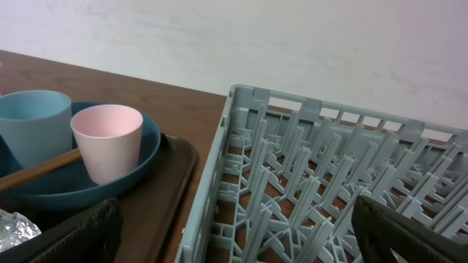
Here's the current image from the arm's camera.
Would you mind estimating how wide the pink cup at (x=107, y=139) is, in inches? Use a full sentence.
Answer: A gripper closing on the pink cup at (x=107, y=139) needs an opening of about 2.7in.
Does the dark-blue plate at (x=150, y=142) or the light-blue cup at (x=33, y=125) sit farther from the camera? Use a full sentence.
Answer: Given the dark-blue plate at (x=150, y=142) and the light-blue cup at (x=33, y=125), the farther one from the lens is the dark-blue plate.
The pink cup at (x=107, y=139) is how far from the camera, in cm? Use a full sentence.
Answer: The estimated depth of the pink cup at (x=107, y=139) from the camera is 24.4cm.
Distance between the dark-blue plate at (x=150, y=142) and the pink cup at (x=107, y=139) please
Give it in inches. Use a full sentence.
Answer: From the dark-blue plate at (x=150, y=142) to the pink cup at (x=107, y=139) it is 3.6in.
